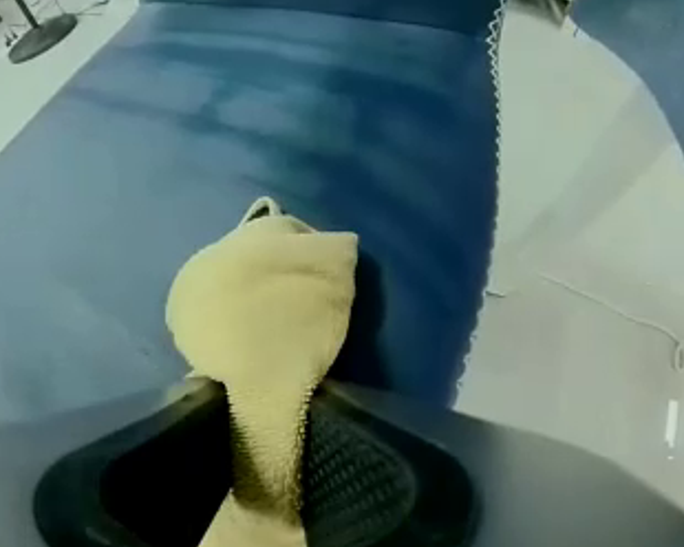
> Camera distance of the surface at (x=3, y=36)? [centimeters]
Approximately 100.8 cm
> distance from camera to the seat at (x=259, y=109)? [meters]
Approximately 0.191 m
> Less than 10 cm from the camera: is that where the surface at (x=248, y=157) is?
No
